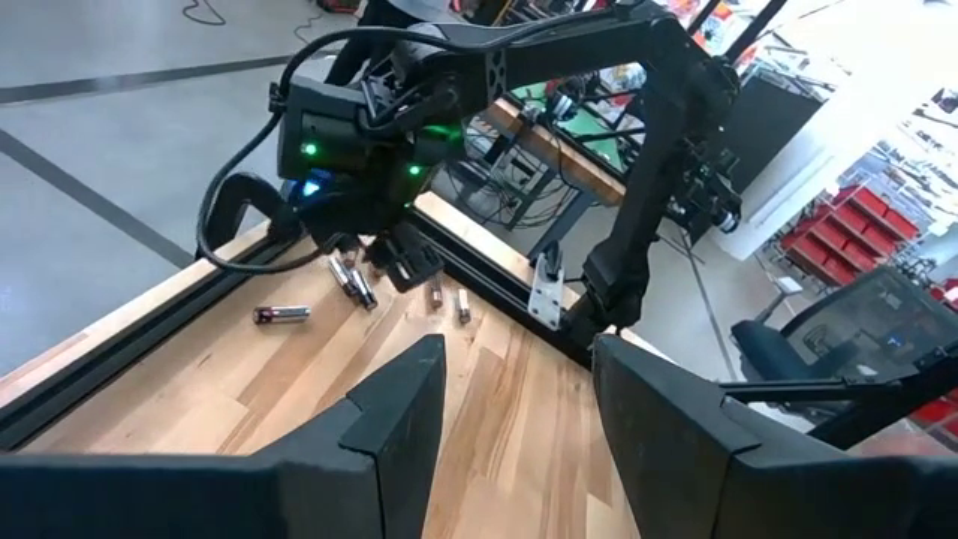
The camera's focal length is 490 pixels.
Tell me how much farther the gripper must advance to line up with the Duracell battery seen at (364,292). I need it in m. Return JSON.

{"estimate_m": 0.392}

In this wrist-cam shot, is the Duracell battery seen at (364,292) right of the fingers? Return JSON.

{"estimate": false}

